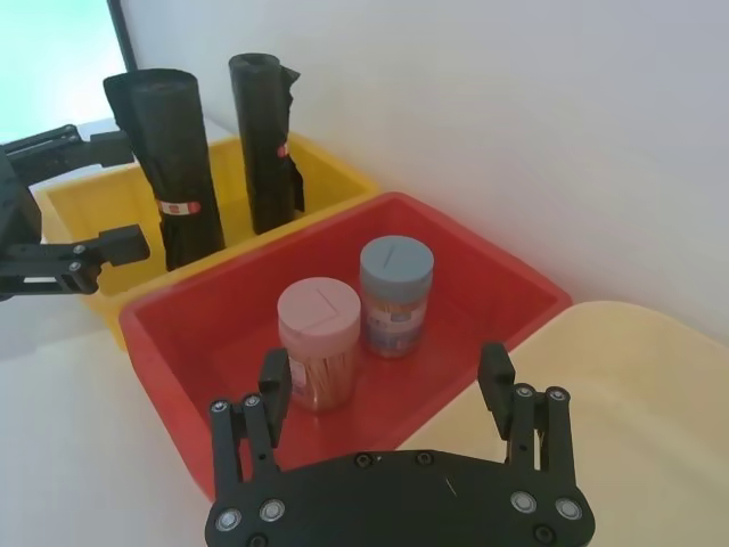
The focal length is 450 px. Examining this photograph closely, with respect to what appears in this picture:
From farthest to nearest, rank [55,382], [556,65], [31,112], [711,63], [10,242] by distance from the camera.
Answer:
[31,112]
[55,382]
[556,65]
[711,63]
[10,242]

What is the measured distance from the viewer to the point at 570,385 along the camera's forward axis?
31.1 cm

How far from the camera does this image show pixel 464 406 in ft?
0.76

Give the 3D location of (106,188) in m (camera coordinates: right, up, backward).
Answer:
(-0.229, 0.075, -0.391)

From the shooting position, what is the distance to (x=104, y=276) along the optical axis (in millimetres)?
387

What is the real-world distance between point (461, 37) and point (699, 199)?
190 millimetres

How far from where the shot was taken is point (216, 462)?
0.13 m

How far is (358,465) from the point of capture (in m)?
0.11

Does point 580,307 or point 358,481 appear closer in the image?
point 358,481

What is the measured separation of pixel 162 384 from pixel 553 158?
0.926 ft

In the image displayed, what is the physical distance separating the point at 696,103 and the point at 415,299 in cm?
18.6

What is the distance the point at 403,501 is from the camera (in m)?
0.10

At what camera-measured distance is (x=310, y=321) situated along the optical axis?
0.827 ft

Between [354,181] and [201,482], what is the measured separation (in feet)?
0.89

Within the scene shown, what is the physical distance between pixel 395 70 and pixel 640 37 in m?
0.19

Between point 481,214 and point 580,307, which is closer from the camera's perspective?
point 580,307

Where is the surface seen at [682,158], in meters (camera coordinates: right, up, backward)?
(0.175, 0.063, -0.246)

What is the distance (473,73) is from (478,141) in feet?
0.16

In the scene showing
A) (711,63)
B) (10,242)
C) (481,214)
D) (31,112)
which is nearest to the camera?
(10,242)

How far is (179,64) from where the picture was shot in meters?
0.68

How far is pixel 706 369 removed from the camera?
10.02 inches

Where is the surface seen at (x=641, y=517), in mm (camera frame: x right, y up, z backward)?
(157, -140, -253)
